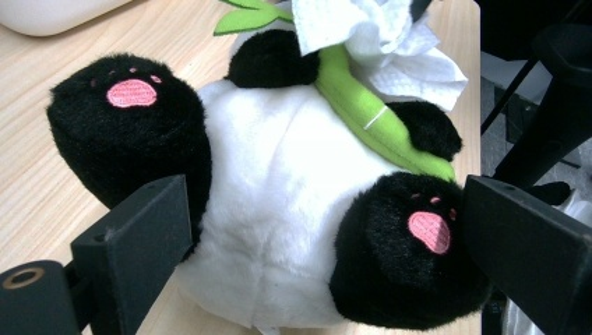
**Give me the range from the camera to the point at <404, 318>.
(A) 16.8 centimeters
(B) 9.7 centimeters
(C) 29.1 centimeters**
B

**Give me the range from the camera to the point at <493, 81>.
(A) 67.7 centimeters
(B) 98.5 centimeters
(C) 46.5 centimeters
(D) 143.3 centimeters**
D

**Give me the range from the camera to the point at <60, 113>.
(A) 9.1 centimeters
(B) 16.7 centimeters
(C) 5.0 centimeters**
A

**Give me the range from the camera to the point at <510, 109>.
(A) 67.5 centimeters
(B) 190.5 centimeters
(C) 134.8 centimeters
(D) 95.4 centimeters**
C

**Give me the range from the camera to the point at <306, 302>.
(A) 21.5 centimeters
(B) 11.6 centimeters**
B

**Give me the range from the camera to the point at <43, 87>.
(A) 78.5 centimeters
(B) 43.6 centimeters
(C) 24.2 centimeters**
C

